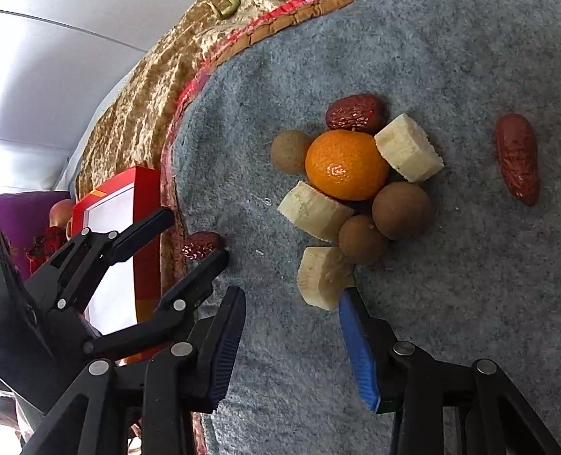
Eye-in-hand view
Input: please estimate depth for the point at column 318, row 218
Output: About 4.8 inches from the camera.
Input: Camera-to-point at column 499, row 45 range?
Output: It's roughly 2.9 inches from the lens.
Input: Estimate depth: the point at column 325, row 400.
Output: I'd say 5.0 inches.
Input: Guess how far the point at column 492, row 51 is from the lens.
Output: About 3.0 inches.
Input: Say the depth of the point at column 179, row 439.
Output: Estimated at 1.8 inches.
Input: What distance is the point at column 254, row 263 from the camera at?
Output: 6.7 inches or so.
Input: For this image, determine the depth of the point at column 505, row 237.
Output: 3.3 inches, roughly.
